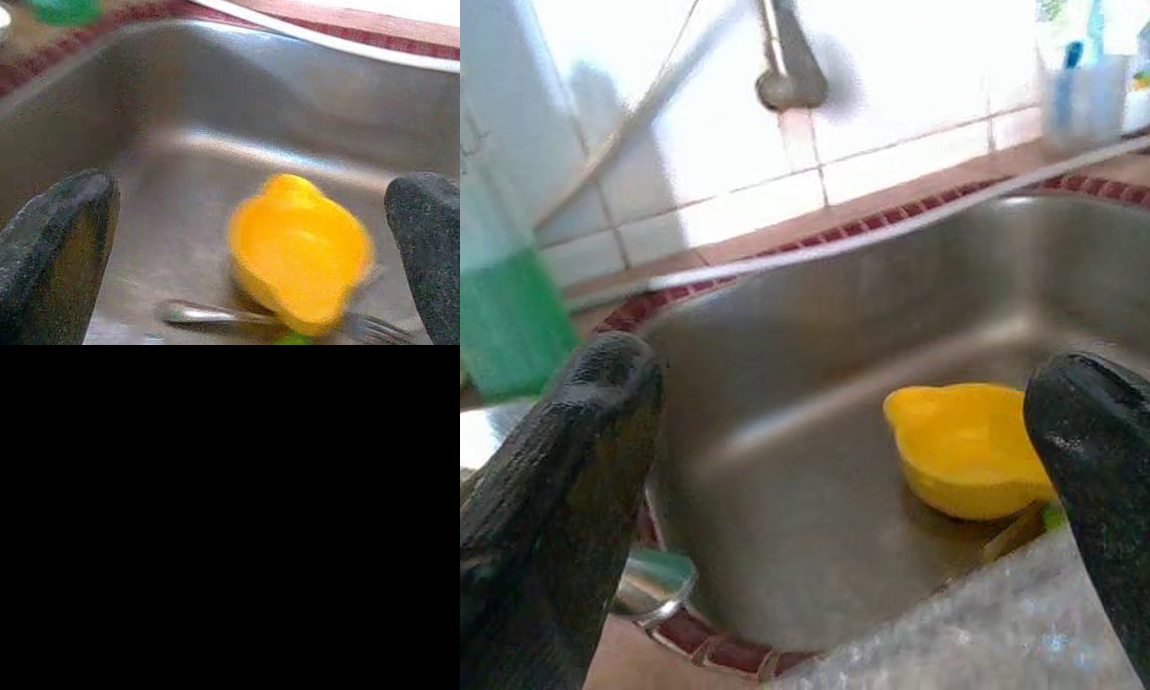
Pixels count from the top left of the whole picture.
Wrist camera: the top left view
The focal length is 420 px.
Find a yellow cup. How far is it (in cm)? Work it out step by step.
Position in the image: (298, 246)
Edge pixels: (237, 208), (351, 293)
Apparent span = √((351 - 237)² + (293 - 208)²) = 142 px
Physical span ≈ 10.6 cm
Depth = focal length × physical span / apparent span = 420 × 10.6 / 142 = 31.4 cm
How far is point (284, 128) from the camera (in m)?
0.43
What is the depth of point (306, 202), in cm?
35.5
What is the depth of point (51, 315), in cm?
6.7
